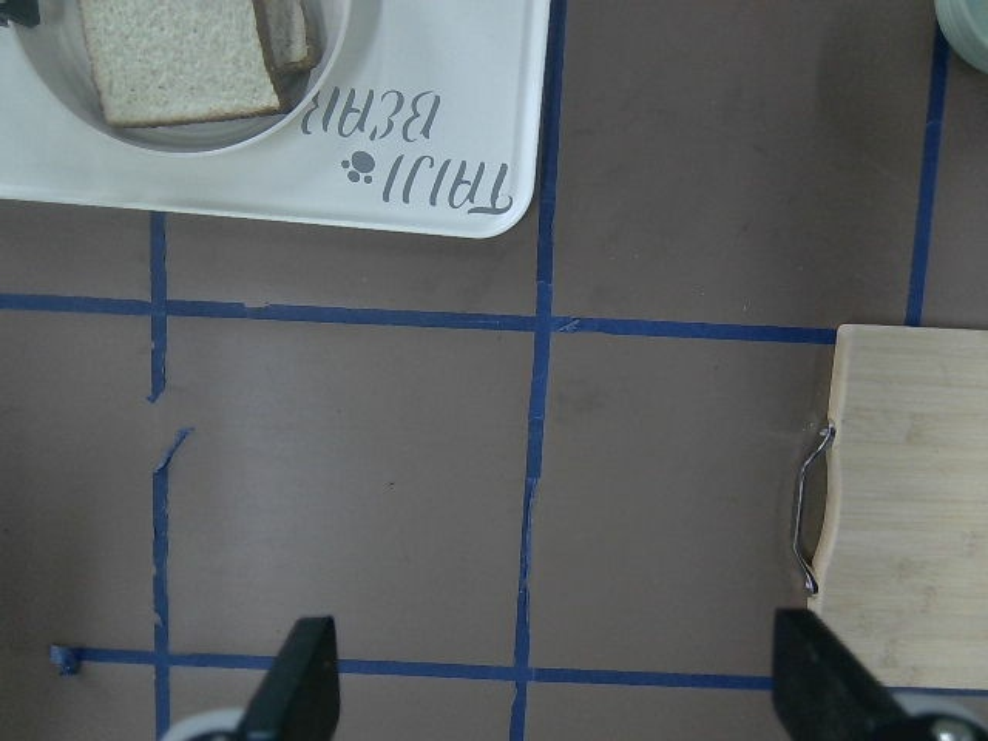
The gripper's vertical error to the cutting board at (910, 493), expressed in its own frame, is 5.3 cm down.
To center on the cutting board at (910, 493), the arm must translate right.
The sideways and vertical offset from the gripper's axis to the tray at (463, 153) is 3.3 cm to the left and 15.9 cm up.
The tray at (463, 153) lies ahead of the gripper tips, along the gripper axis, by 30.0 cm.
